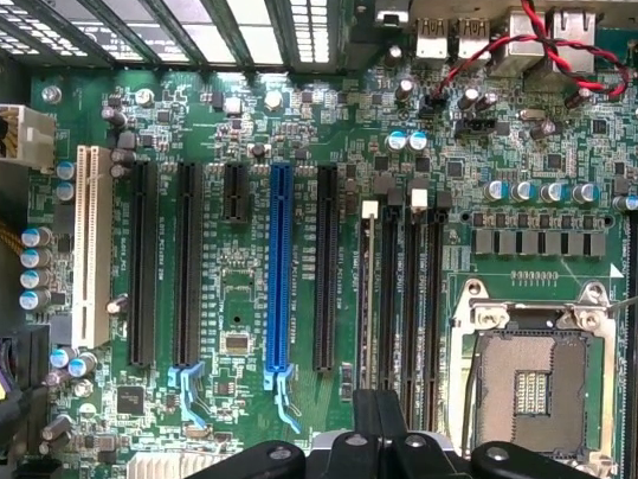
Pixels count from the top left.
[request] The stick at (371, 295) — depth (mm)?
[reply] 209 millimeters
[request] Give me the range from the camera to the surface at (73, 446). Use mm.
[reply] 216 millimeters
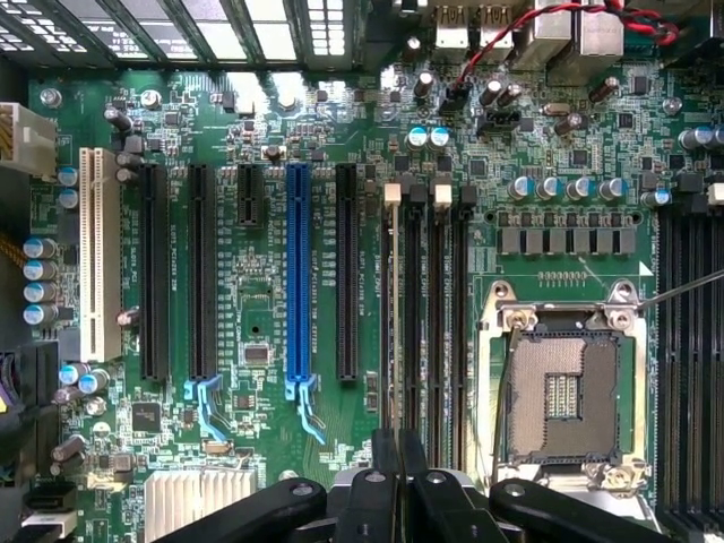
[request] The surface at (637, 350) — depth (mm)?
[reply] 198 millimeters
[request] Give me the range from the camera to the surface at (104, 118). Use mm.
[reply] 180 millimeters
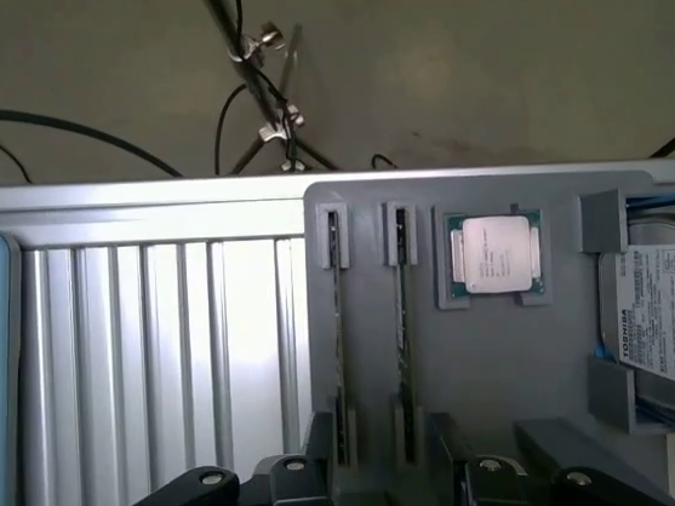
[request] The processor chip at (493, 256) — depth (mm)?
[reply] 262 millimeters
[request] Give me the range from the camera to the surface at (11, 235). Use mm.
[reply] 277 millimeters
